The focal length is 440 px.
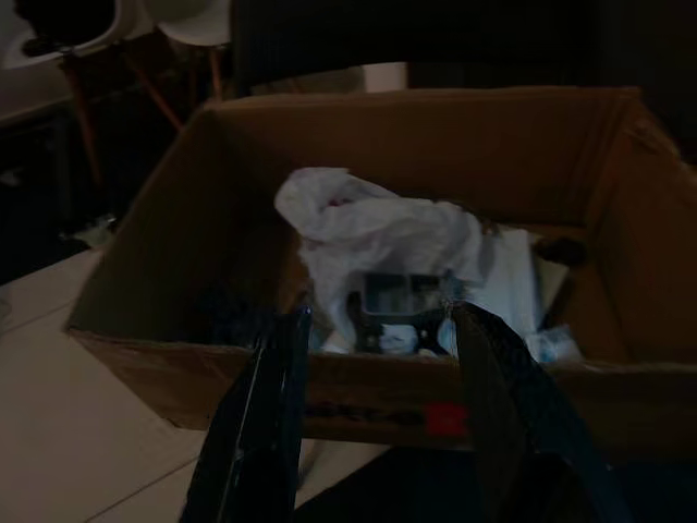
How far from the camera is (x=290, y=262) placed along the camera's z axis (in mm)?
539

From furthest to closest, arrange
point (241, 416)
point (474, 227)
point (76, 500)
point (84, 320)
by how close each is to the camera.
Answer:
point (76, 500), point (474, 227), point (84, 320), point (241, 416)

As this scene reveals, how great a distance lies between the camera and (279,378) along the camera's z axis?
8.0 cm

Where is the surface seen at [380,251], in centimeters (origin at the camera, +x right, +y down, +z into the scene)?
(2.9, -0.5, 40.1)

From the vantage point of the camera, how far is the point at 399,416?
32.8 centimetres

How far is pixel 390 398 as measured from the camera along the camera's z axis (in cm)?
30.5

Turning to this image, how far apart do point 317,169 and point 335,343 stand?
17.8cm

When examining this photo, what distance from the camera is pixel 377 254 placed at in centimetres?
40.2

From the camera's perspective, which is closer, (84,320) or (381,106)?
(84,320)

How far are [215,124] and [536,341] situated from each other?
39.4 cm

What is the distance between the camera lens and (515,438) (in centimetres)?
7.1

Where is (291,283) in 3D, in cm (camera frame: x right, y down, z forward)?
(-6.6, 3.2, 52.0)

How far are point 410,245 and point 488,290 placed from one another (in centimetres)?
8.4

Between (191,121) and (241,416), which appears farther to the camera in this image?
(191,121)

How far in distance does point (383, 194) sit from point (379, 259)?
9.3 centimetres

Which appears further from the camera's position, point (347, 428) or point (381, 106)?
point (381, 106)

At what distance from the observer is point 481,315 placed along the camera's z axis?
10.2 centimetres

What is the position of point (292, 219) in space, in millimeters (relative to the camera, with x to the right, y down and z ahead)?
(-55, -36, 435)

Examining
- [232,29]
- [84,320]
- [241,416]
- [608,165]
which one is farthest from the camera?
[232,29]

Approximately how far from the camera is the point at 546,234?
1.725ft

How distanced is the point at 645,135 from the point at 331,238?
0.984ft

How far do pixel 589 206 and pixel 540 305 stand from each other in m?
0.174

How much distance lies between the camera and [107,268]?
0.341m
